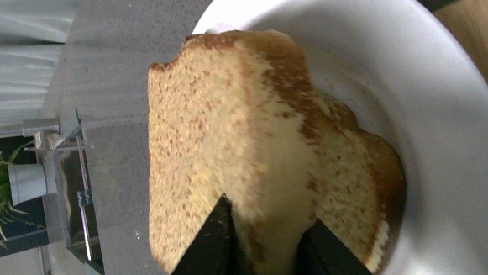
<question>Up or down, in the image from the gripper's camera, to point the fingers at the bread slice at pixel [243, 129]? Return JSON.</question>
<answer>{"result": "up"}</answer>
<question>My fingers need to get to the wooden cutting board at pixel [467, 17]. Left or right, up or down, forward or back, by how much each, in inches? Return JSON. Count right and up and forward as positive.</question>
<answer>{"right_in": 2.6, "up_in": 1.9, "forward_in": 1.0}</answer>
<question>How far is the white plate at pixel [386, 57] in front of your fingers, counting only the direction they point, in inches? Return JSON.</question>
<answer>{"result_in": 1.2}</answer>
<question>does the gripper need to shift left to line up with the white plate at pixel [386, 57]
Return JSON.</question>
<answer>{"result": false}</answer>
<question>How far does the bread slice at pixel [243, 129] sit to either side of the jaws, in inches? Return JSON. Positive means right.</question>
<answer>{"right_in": -0.1}</answer>
